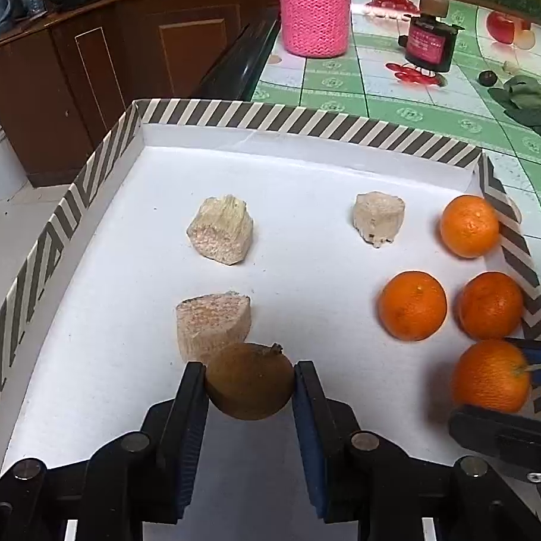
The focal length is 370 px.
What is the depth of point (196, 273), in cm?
17.2
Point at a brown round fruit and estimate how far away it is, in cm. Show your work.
Position in the image: (248, 377)
Opposite edges: (205, 381), (293, 381)
Size in the image = 293 - 205 = 88 px
Real size ≈ 2.7 cm
Depth = focal length * real size / size in the image = 370 * 2.7 / 88 = 11.4 cm
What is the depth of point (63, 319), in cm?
15.5
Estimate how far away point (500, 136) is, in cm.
25.2
